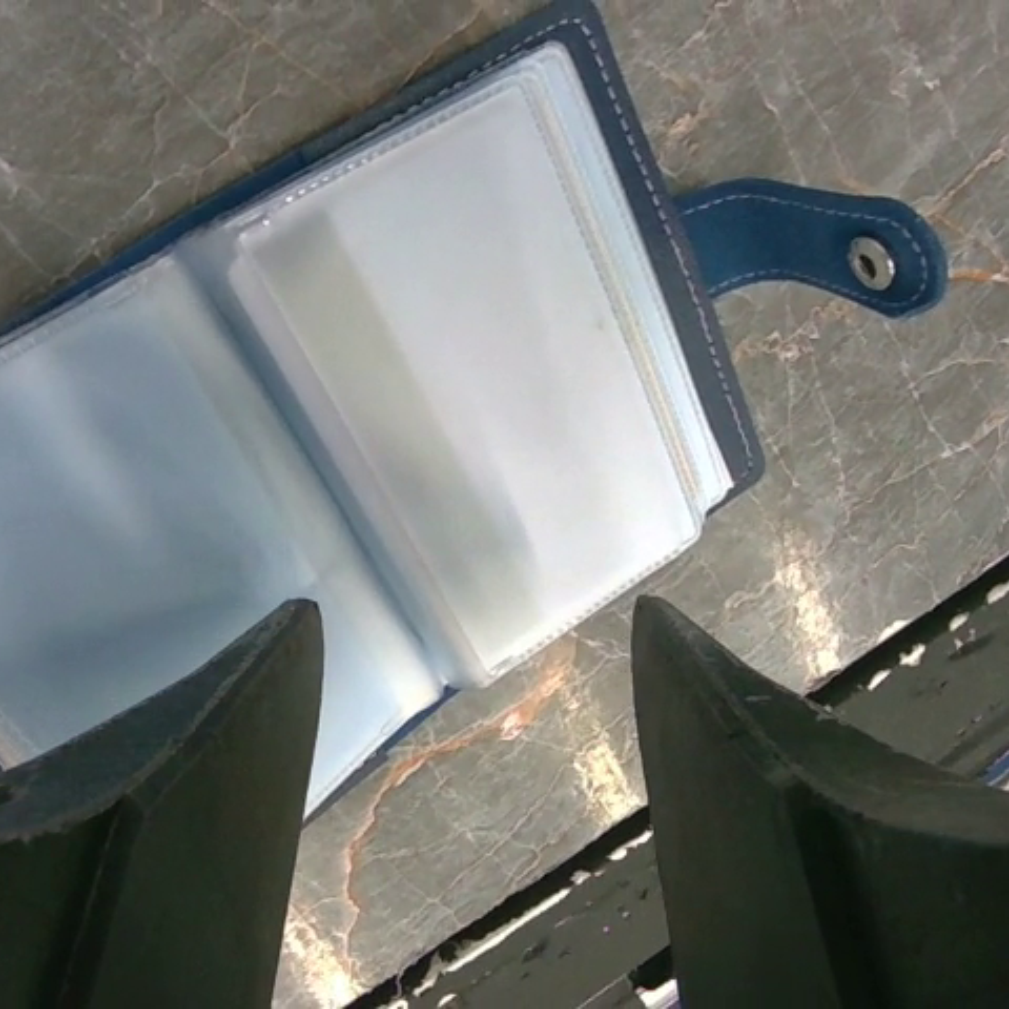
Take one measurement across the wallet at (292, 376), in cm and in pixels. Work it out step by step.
True size ≈ 9.7 cm
Edge pixels: (193, 210), (477, 686)
Size in the image = sqrt((477 - 193)^2 + (686 - 210)^2) = 554 px
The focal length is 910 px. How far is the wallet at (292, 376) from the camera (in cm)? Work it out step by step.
Depth = focal length * true size / size in the image = 910 * 9.7 / 554 = 15.9 cm
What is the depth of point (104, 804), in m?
0.07
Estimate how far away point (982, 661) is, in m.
0.26
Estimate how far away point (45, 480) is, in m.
0.13
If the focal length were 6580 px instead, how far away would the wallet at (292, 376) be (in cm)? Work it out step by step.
Depth = focal length * true size / size in the image = 6580 * 9.7 / 554 = 115.2 cm
